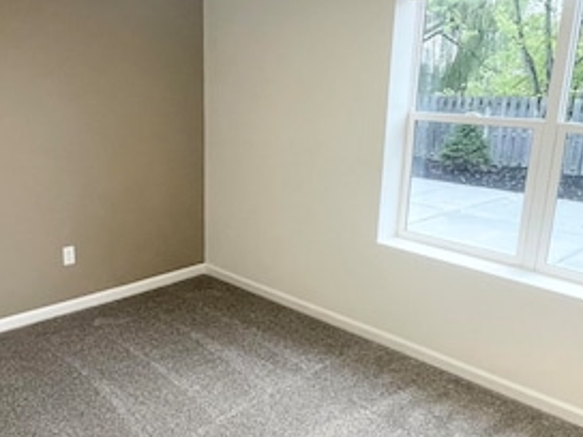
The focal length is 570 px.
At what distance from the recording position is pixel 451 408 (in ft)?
8.82

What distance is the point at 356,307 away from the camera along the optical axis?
133 inches

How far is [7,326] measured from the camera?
3.20 metres

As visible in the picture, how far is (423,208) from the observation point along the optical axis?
3.25m

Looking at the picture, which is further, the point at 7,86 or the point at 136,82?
the point at 136,82

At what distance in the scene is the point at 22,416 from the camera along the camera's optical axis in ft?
7.90

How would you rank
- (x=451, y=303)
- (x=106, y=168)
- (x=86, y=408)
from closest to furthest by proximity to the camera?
1. (x=86, y=408)
2. (x=451, y=303)
3. (x=106, y=168)

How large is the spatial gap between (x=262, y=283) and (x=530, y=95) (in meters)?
2.02

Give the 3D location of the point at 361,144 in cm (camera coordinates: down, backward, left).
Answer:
(-40, -319, -36)

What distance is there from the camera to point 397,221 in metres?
3.27

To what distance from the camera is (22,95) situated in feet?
9.97

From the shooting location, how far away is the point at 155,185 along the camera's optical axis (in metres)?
3.81

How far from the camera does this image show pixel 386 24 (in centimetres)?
296

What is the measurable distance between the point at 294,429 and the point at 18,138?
216 cm

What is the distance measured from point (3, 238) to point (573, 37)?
303 centimetres

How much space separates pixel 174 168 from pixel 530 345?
244cm

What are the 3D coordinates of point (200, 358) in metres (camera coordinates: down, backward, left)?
(0.76, -3.00, 0.51)

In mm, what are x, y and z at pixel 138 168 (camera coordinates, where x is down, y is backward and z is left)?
(-327, -3686, 1031)

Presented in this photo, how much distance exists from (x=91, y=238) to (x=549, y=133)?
8.61 ft

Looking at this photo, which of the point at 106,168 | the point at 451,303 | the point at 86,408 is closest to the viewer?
the point at 86,408

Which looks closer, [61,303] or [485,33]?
[485,33]

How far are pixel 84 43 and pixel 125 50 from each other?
0.27 metres

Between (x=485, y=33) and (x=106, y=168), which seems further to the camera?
(x=106, y=168)
